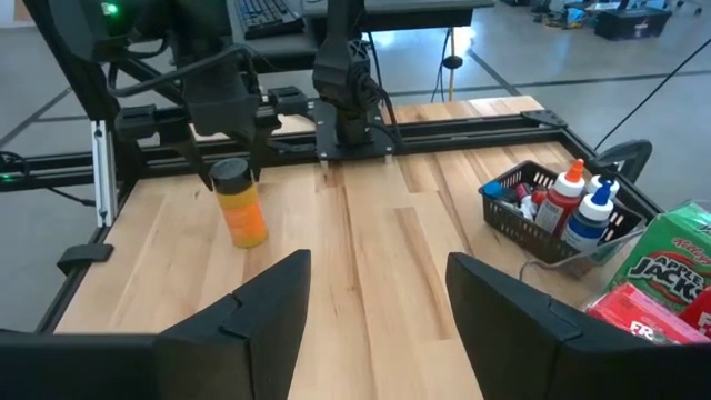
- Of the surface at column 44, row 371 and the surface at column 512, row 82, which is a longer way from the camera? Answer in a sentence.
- For the surface at column 44, row 371 versus the surface at column 512, row 82, the deeper object is the surface at column 512, row 82.
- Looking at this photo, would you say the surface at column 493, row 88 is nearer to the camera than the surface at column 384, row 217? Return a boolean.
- False
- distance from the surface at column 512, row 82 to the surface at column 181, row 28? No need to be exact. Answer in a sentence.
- The distance of the surface at column 512, row 82 from the surface at column 181, row 28 is about 3148 mm.
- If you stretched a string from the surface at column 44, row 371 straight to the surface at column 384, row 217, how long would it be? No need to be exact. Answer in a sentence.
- The distance from the surface at column 44, row 371 to the surface at column 384, row 217 is 474 mm.
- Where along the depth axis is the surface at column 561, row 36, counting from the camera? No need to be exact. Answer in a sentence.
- Along the camera's viewing axis, the surface at column 561, row 36 is 3801 mm out.
